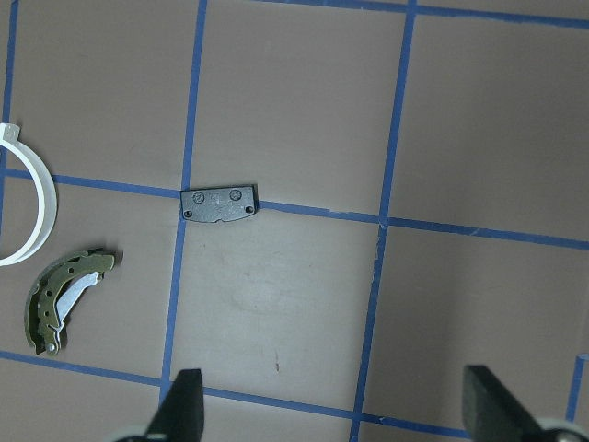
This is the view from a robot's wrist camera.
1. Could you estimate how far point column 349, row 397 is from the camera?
~51.0 cm.
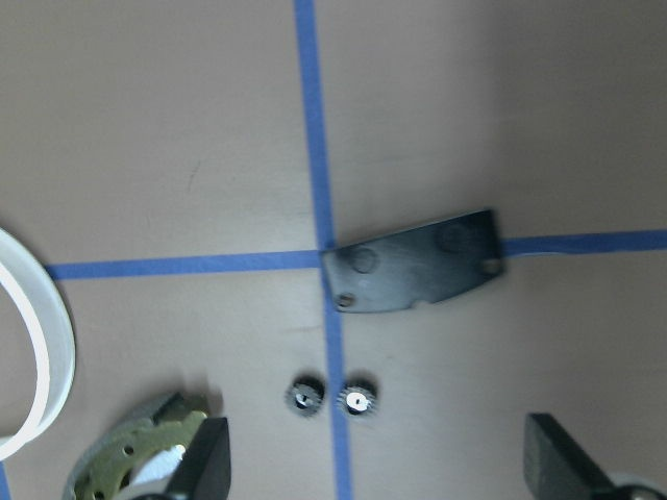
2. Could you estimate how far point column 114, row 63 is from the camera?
~27.6 cm.
